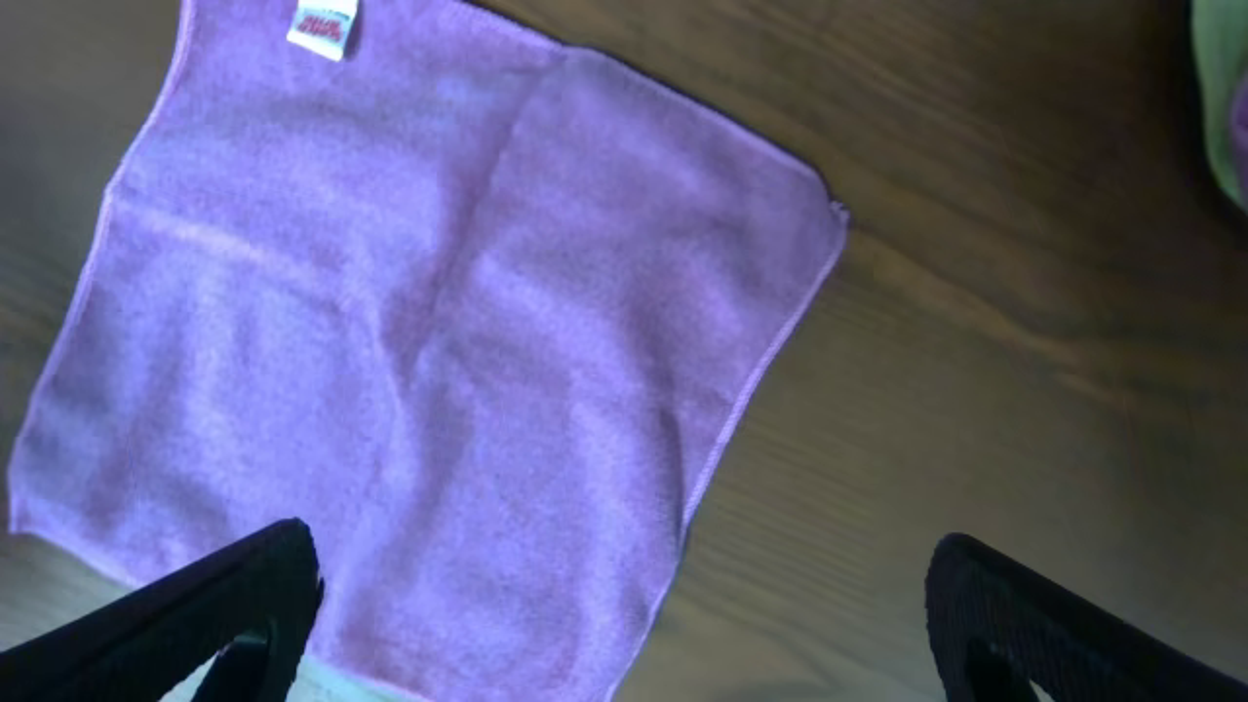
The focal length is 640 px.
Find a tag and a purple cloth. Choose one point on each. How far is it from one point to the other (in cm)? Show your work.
Tag: at (318, 32), depth ≈ 25.7 cm
Purple cloth: at (461, 262), depth ≈ 26.8 cm
Offset across the image ≈ 10.8 cm
Depth offset = 26.8 - 25.7 = 1.1 cm
Distance = √(offset across the image² + depth offset²) = √(10.8² + 1.1²) = 10.9 cm
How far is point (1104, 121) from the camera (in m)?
0.28
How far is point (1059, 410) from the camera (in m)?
0.29
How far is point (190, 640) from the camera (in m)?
0.07
